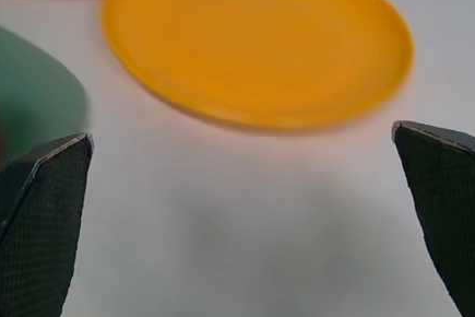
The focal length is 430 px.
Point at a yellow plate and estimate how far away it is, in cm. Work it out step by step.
Location: (258, 36)
Opposite edges: (104, 6), (410, 66)
Size in the image = √((410 − 104)² + (66 − 6)²) = 312 px
Actual size ≈ 20.3 cm
Distance from the camera = focal length × actual size / size in the image = 430 × 20.3 / 312 = 28.0 cm
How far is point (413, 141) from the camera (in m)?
0.093
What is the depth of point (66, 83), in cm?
25.2
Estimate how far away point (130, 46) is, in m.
0.273
